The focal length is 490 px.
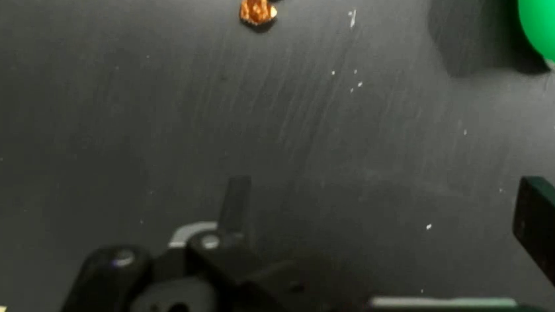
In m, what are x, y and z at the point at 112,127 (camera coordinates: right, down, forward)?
(-0.083, -0.014, 0.247)

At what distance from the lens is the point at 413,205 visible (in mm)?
265

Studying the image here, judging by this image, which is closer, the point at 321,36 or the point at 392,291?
the point at 321,36

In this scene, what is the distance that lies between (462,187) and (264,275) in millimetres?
198

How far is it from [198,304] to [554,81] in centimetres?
22.9

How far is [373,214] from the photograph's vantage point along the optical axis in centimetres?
26.5

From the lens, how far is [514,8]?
244 mm

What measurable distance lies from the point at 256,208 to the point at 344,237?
0.051 m

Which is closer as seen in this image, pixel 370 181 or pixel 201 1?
pixel 201 1

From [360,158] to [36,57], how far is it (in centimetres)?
17.0

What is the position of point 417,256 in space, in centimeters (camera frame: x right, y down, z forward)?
(7.9, 5.6, 27.2)

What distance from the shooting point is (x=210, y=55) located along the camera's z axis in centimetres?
24.2

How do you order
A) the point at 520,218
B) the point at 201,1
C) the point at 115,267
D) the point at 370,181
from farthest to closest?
1. the point at 370,181
2. the point at 201,1
3. the point at 520,218
4. the point at 115,267

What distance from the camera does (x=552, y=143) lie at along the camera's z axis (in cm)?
26.1

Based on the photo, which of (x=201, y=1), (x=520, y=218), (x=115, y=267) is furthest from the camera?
(x=201, y=1)

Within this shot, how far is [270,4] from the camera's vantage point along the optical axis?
23.3 cm

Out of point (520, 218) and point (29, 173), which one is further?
point (29, 173)

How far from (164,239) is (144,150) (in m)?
0.049

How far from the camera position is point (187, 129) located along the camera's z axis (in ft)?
0.819

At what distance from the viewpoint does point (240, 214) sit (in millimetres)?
131

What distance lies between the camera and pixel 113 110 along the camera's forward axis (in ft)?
0.806

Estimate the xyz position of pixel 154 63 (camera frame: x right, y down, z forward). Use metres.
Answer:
(-0.061, -0.046, 0.242)

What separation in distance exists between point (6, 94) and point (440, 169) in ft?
0.738
